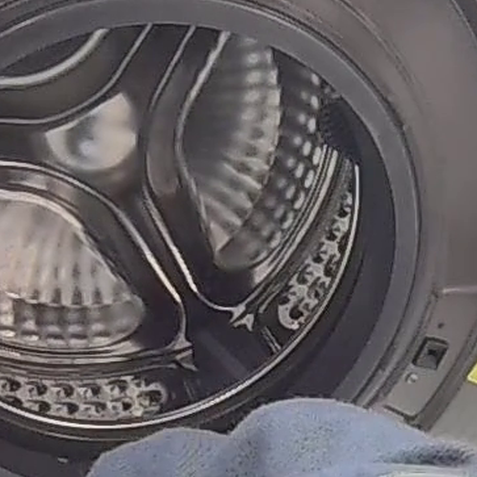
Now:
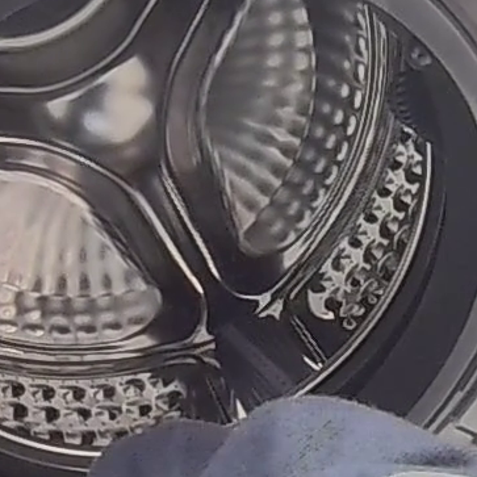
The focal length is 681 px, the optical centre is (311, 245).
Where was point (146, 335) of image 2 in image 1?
[131, 342]
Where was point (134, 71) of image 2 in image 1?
[120, 106]
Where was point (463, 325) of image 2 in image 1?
[377, 315]
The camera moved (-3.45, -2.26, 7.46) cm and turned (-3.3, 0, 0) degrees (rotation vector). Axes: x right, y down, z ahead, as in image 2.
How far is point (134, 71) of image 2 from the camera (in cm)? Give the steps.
Same point in image 1: (120, 106)
Lens distortion: too large to triangulate
Depth by eye ~ 48.9 cm
